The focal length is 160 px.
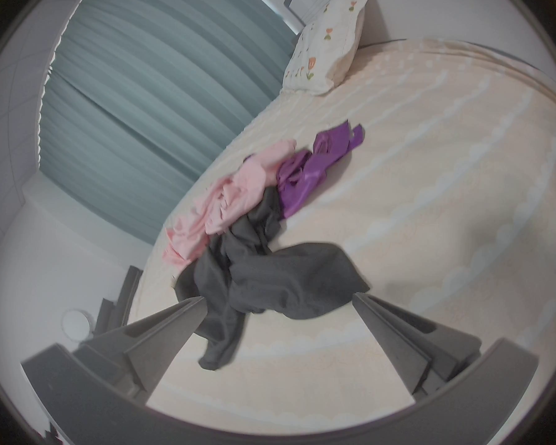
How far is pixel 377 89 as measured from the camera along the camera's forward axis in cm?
24.1

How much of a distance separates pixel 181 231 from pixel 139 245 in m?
2.854

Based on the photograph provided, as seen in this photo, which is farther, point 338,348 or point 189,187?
point 189,187

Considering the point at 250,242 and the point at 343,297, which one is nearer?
the point at 343,297

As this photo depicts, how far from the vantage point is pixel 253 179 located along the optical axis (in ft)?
0.839

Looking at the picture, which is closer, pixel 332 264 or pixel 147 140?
pixel 332 264

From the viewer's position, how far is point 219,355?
17.2cm

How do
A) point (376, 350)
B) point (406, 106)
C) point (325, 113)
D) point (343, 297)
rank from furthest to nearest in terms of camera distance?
1. point (325, 113)
2. point (406, 106)
3. point (343, 297)
4. point (376, 350)

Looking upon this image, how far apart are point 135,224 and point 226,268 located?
2698 mm

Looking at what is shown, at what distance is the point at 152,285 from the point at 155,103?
4.781 feet

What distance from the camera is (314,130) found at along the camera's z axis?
1.038ft

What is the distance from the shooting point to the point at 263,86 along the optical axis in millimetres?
1067

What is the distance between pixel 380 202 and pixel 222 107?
1485mm

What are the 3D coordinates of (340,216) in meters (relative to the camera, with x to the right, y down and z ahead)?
(0.073, -0.007, 0.181)

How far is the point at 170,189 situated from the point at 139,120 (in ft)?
2.705

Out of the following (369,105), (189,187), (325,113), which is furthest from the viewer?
(189,187)

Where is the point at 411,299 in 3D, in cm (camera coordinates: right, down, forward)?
(10.4, 6.0, 9.6)

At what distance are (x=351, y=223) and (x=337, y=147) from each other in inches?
5.12

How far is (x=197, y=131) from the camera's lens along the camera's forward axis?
1.242m

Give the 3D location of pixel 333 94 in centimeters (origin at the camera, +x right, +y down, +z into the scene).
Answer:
(15.2, -34.8, 35.2)

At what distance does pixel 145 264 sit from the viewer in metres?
2.110

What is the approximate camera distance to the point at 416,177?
0.441ft

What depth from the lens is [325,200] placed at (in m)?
0.209
